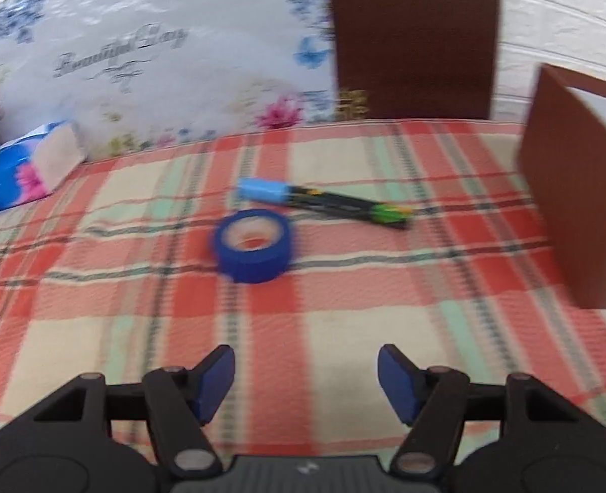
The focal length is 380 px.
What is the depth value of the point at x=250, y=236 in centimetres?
The camera is 25 cm from the point at x=250, y=236.
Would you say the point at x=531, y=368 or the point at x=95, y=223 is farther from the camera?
The farther one is the point at x=95, y=223.
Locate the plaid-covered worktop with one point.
x=339, y=322
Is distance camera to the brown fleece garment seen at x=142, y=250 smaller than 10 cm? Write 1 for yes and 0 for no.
I can't find the brown fleece garment in this picture.
